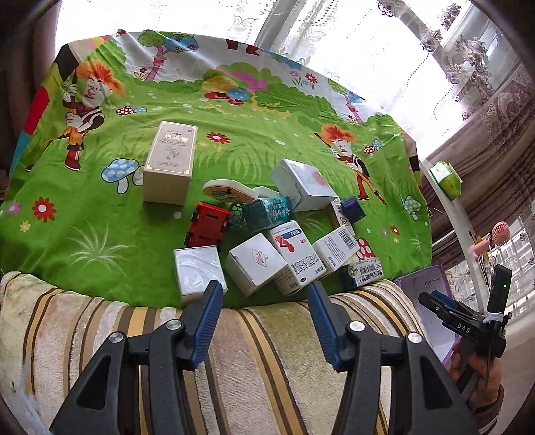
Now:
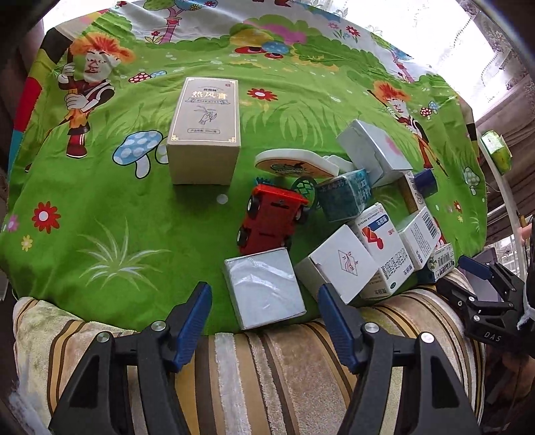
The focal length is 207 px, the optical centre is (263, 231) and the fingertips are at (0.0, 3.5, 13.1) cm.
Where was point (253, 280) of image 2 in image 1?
[190, 264]
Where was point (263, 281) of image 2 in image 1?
[197, 265]
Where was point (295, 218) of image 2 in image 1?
[222, 226]
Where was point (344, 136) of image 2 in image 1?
[275, 172]
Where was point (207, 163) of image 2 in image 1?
[169, 187]
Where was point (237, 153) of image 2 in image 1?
[189, 182]
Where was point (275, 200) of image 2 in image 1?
[208, 212]
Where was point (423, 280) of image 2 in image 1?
[348, 285]
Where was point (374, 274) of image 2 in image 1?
[283, 269]
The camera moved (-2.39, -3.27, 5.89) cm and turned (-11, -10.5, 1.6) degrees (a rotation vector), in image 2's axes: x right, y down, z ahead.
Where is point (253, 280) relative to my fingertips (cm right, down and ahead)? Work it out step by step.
Same point in image 1: (190, 264)
Lens distortion: small
Corrected for the turn = (190, 264) rotated by (11, 10.5, -1.6) degrees = (232, 225)
Parallax in y = 225 - 280 = -55 px
Pixels from centre = 225 - 231 = -6 px
Depth = (focal length * move down - pixels from centre * move ahead) / parallax = (207 * (-3.27) - (-6) * 5.89) / (-55) = (-676.89 - (-35.34)) / (-55) = -641.55 / (-55) = 11.7 cm
Right of the camera = (x - centre x) * depth / focal length = (253 - 263) * 11.7 / 207 = -0.6 cm
Down from the camera = (y - centre y) * depth / focal length = (280 - 231) * 11.7 / 207 = 2.8 cm
From the fingertips = (right, down, depth) - fingertips = (-0.6, 2.8, 11.7) - (0.0, 3.5, 13.1) = (-0.6, -0.7, -1.4) cm
If I closed now, would that point be between the fingertips? yes
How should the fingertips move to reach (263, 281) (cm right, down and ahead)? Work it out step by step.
Same point in image 1: (197, 265)
Lens distortion: small
Corrected for the turn = (197, 265) rotated by (11, 10.5, -1.6) degrees = (238, 226)
Parallax in y = 226 - 281 = -55 px
Pixels from centre = 226 - 231 = -5 px
Depth = (focal length * move down - pixels from centre * move ahead) / parallax = (207 * (-3.27) - (-5) * 5.89) / (-55) = (-676.89 - (-29.45)) / (-55) = -647.44 / (-55) = 11.8 cm
Right of the camera = (x - centre x) * depth / focal length = (263 - 263) * 11.8 / 207 = 0.0 cm
Down from the camera = (y - centre y) * depth / focal length = (281 - 231) * 11.8 / 207 = 2.9 cm
From the fingertips = (right, down, depth) - fingertips = (0.0, 2.9, 11.8) - (0.0, 3.5, 13.1) = (0.0, -0.6, -1.3) cm
If I closed now, would that point be between the fingertips? yes
